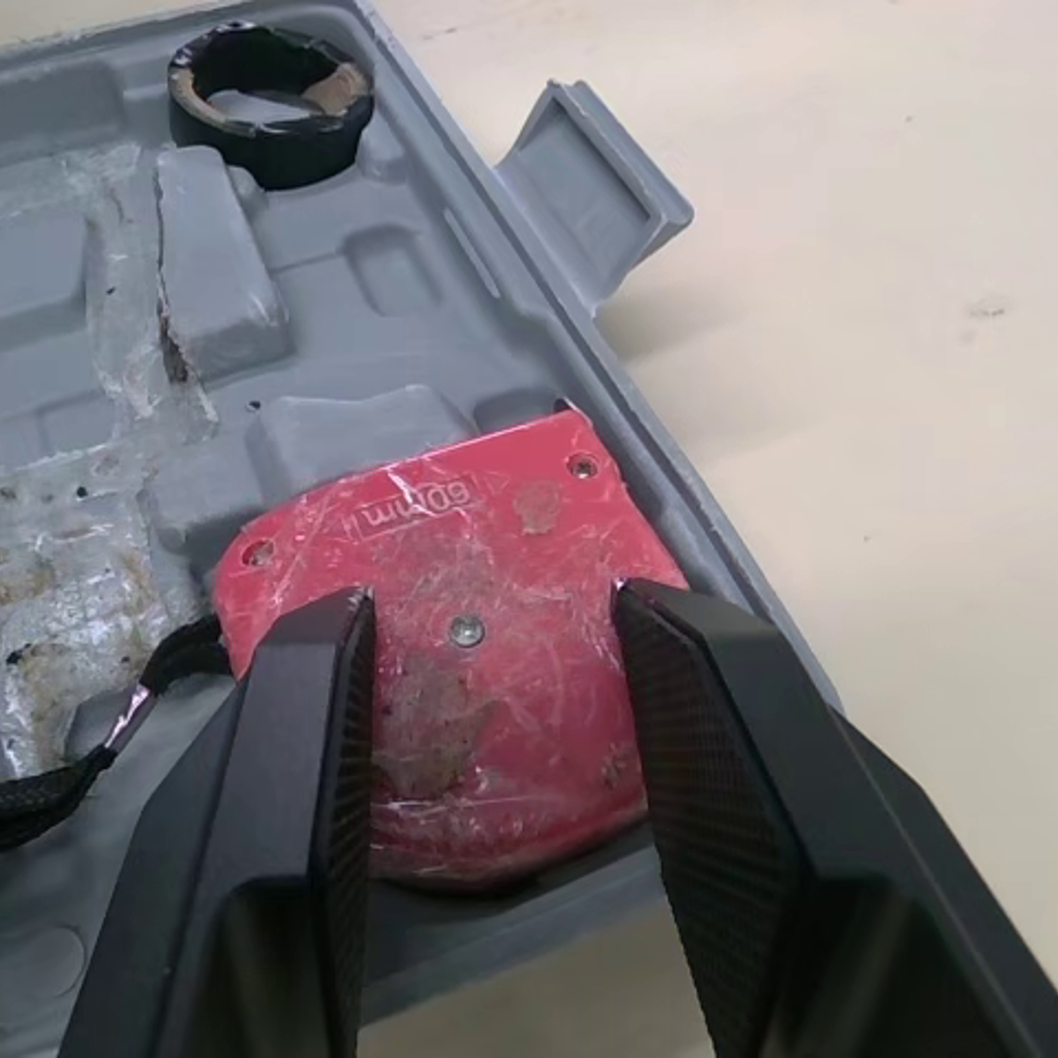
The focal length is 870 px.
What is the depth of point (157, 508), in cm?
13.3
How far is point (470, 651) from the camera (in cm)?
10.6
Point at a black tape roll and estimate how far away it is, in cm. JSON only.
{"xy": [256, 60], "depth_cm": 19.4}
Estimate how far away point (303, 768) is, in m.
0.066
